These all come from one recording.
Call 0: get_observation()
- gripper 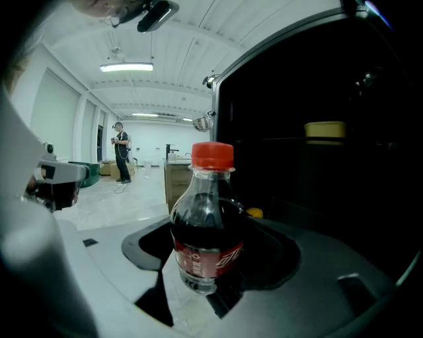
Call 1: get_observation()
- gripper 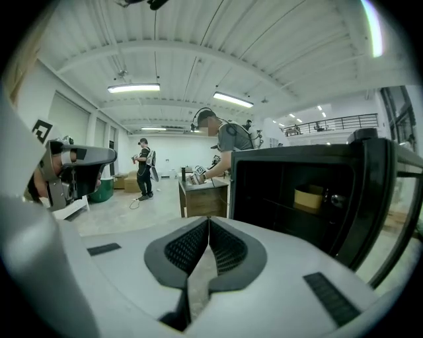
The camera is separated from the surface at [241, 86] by 7.0 feet.
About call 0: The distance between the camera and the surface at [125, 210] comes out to 3.7 feet.
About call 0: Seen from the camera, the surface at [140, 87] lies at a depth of 6.8 feet.
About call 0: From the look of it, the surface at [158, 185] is 8.0 feet from the camera.
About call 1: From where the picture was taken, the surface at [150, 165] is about 8.2 feet away.
